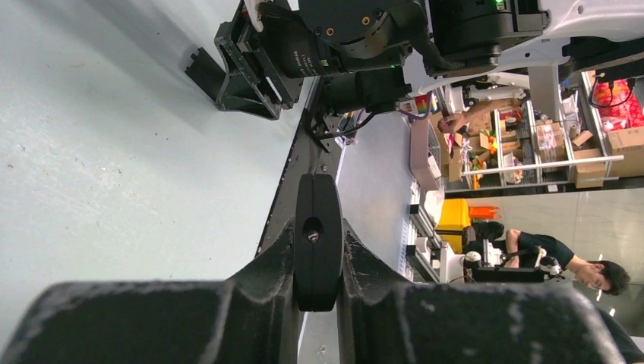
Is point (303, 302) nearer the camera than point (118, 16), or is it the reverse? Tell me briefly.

Looks like point (303, 302).

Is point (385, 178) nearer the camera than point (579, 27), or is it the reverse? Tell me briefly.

Looks like point (579, 27).

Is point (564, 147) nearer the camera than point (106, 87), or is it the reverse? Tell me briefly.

Looks like point (106, 87).

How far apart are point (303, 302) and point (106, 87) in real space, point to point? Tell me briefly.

The distance is about 27.0 centimeters.

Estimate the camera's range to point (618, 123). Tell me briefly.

Depth: 345.4 centimeters.

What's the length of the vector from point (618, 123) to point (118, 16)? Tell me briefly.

Somewhere around 461.7 centimeters.

